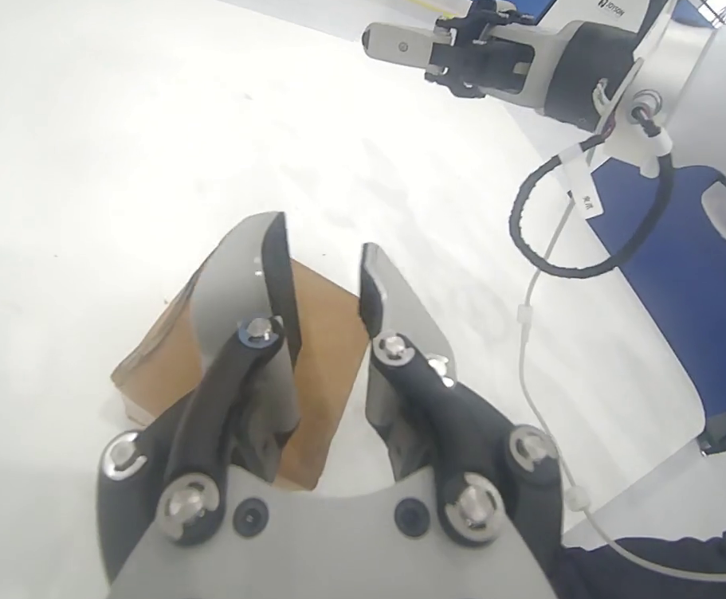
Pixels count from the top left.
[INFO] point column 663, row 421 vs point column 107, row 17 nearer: Point column 107, row 17
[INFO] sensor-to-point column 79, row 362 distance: 7.4 inches
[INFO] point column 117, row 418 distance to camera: 7.3 inches
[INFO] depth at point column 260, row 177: 12.0 inches
